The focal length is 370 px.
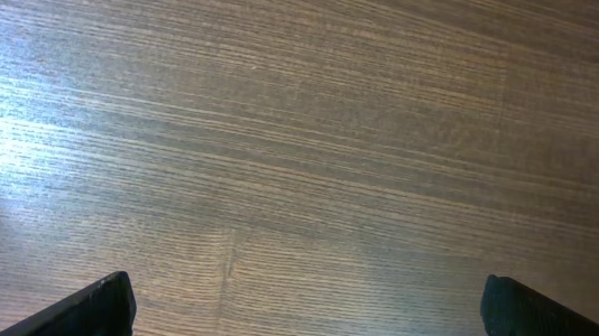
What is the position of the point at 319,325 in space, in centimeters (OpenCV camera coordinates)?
(1.3, 9.9, 23.2)

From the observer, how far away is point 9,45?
0.221 m

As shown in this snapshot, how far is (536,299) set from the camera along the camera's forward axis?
7.5 cm

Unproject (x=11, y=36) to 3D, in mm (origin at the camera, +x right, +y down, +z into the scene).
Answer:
(-170, -78, 221)

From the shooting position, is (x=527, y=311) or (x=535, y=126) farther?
(x=535, y=126)

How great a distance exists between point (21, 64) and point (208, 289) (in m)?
0.175

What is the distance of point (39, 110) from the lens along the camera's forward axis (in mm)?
221

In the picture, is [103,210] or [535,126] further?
[535,126]

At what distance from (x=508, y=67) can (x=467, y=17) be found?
0.046m

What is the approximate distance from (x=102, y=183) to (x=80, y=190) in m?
0.014

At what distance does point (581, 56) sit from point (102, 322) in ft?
1.044

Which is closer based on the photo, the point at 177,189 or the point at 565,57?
the point at 177,189

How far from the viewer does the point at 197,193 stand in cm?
22.7

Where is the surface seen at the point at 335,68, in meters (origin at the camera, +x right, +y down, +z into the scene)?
(0.024, -0.065, 0.234)

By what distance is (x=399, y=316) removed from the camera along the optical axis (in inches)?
9.27

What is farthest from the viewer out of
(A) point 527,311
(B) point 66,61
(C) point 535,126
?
(C) point 535,126

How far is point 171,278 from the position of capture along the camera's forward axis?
0.741 ft

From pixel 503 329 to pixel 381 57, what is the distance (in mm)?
188

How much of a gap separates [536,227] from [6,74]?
1.154ft

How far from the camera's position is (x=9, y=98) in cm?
22.0

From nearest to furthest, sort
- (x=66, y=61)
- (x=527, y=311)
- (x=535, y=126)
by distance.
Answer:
(x=527, y=311) → (x=66, y=61) → (x=535, y=126)

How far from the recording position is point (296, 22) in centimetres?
23.3

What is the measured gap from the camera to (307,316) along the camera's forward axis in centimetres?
23.1
